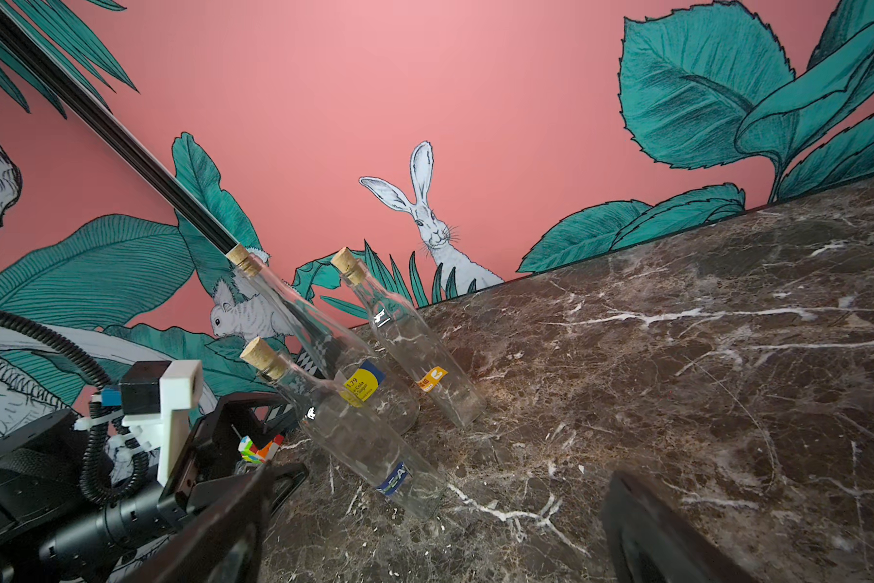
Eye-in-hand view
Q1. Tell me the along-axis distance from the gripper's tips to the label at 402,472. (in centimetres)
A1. Estimated 17.3 cm.

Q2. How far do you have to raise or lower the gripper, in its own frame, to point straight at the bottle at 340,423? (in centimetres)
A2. It's 15.3 cm down in the gripper's frame.

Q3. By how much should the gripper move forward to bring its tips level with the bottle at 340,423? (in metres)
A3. 0.169 m from the fingertips.

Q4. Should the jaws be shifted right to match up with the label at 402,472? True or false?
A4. False.

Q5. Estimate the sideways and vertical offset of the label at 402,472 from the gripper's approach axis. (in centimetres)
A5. It's 3.7 cm to the left and 22.2 cm down.

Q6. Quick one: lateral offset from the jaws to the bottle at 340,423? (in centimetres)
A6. Looks like 9.3 cm to the left.

